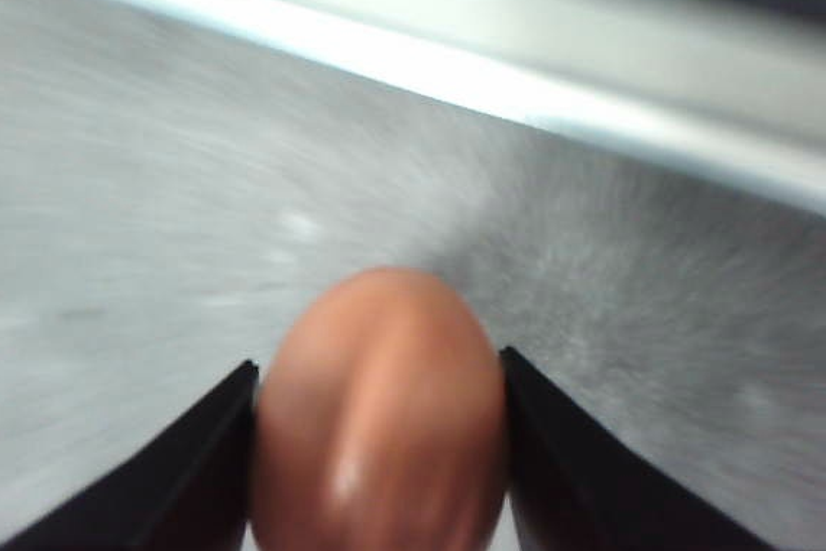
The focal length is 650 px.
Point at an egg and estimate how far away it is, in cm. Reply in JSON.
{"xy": [381, 438], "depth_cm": 8.7}
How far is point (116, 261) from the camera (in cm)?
18.9
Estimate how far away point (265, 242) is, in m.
0.18
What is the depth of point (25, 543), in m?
0.07
